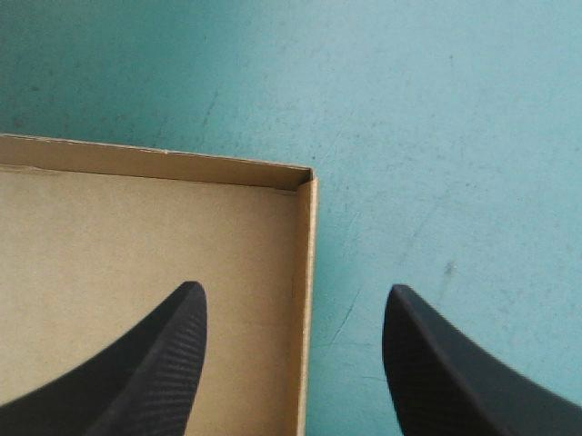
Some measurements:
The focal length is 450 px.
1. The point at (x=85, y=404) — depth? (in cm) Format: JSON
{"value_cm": 6.6}
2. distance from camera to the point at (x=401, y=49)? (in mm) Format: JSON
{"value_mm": 311}
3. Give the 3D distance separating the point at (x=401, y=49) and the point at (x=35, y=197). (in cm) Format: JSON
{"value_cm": 27.0}
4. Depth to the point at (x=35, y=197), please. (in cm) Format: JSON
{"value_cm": 30.9}
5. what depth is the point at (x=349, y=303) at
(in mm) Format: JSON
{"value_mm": 305}
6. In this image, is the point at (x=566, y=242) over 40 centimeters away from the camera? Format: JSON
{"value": false}
